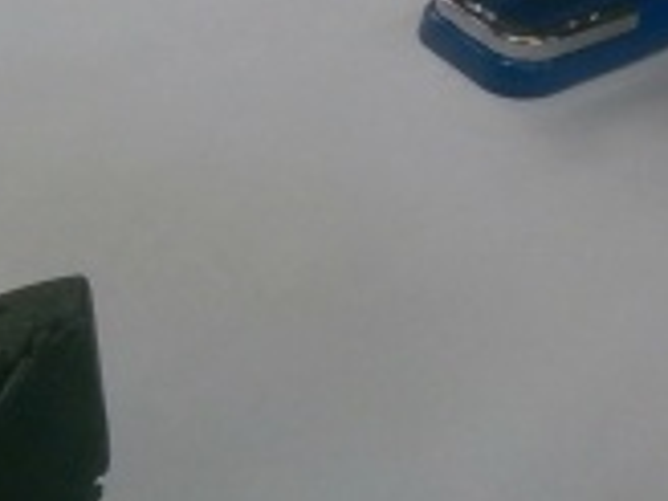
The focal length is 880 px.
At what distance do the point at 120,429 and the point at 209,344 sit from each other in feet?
0.087

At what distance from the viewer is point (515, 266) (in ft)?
0.671

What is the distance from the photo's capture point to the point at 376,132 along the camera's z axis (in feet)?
0.809

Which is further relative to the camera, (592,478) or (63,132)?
(63,132)

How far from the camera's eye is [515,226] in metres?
0.215

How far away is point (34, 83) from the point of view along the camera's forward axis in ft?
0.892

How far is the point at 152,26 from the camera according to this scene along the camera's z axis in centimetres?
29.6

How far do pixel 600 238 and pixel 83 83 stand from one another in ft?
0.522

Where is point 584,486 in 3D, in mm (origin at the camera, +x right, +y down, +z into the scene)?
(47, 44, 161)

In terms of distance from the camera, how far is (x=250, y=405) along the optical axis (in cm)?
17.8

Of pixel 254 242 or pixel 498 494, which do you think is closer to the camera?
pixel 498 494

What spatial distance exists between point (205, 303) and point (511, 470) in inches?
3.04

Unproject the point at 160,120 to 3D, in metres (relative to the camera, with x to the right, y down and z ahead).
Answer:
(-0.048, -0.037, 0.255)

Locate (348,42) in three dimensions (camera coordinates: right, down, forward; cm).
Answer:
(0.5, -6.7, 28.4)

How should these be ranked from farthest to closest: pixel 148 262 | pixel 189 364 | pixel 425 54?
pixel 425 54, pixel 148 262, pixel 189 364

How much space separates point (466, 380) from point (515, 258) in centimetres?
3.9

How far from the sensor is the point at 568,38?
0.826 feet

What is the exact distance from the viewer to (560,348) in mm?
186

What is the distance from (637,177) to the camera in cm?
22.7

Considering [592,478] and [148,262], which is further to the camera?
[148,262]

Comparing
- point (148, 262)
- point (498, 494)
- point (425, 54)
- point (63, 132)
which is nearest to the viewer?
point (498, 494)

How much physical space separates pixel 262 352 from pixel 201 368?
0.013 meters
